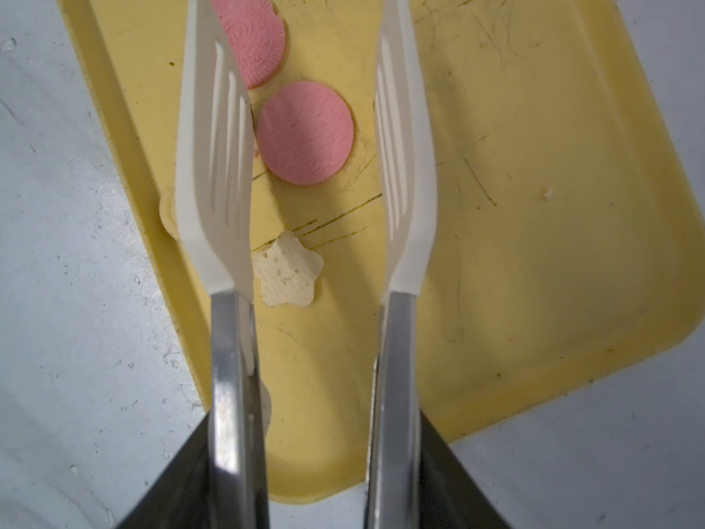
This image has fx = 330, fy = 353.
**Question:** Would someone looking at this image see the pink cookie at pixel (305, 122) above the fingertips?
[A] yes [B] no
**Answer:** [A] yes

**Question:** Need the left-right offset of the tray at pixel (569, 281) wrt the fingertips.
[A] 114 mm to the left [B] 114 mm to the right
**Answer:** [B] 114 mm to the right

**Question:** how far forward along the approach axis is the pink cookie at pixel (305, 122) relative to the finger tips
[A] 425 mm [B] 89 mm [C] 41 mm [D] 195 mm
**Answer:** [B] 89 mm

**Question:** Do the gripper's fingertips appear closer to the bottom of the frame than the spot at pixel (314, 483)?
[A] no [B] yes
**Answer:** [A] no

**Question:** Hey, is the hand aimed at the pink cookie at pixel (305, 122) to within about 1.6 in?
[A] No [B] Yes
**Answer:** [A] No

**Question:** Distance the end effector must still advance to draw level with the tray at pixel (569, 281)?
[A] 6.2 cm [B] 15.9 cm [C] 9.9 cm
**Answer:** [A] 6.2 cm

